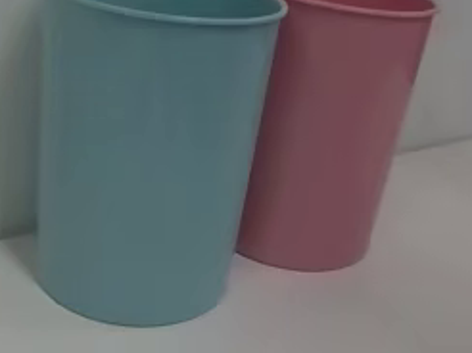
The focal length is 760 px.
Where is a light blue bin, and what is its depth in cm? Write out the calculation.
Location: (150, 116)
Edges: (41, 135), (249, 158)
Apparent size = √((249 - 41)² + (158 - 135)²) = 209 px
Actual size ≈ 13.8 cm
Distance = focal length × actual size / apparent size = 760 × 13.8 / 209 = 50.2 cm
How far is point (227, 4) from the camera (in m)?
0.574
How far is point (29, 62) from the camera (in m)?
0.567
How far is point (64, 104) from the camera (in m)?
0.475
